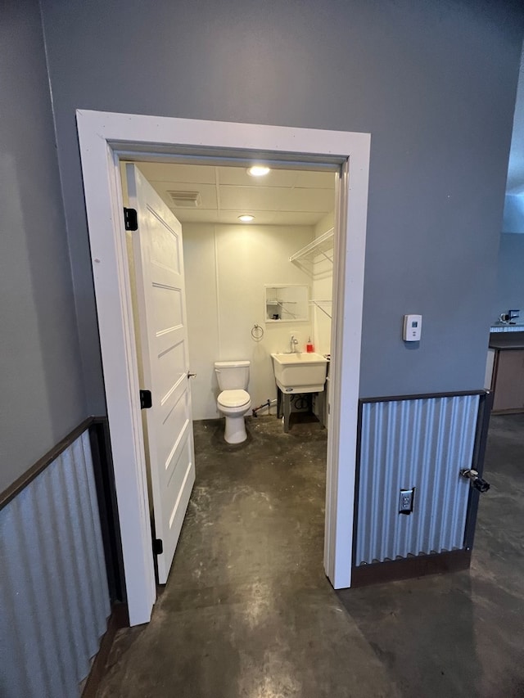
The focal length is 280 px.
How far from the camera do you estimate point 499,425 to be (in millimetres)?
3311

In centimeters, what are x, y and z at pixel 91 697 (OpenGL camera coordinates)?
(-61, -124, -99)

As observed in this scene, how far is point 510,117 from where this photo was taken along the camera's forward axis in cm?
117

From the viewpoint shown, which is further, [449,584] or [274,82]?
[449,584]

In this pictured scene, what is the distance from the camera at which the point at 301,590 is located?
1.40m

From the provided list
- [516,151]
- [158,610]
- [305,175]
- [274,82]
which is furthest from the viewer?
[516,151]

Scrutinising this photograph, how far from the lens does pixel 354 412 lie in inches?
49.1

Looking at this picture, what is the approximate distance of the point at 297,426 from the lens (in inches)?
125

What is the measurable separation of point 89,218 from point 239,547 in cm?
183

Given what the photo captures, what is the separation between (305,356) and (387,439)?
1.89 meters

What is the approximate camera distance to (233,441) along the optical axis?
286cm

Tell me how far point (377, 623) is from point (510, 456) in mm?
2367

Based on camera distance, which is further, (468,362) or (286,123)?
(468,362)

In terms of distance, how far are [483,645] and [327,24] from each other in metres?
2.51

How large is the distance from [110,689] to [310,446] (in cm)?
204

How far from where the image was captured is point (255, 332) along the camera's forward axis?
3.38 meters

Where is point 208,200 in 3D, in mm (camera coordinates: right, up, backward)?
(-464, 1283, -2410)

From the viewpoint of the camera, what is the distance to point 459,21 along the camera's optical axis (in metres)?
1.07

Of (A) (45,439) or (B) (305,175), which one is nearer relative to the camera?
(A) (45,439)

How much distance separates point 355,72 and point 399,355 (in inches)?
44.1

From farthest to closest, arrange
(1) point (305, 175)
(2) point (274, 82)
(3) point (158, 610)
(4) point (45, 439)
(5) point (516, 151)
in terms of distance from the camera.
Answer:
(5) point (516, 151), (1) point (305, 175), (3) point (158, 610), (2) point (274, 82), (4) point (45, 439)

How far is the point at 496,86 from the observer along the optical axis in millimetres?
1132

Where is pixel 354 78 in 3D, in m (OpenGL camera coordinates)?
(0.35, 1.01, -1.04)
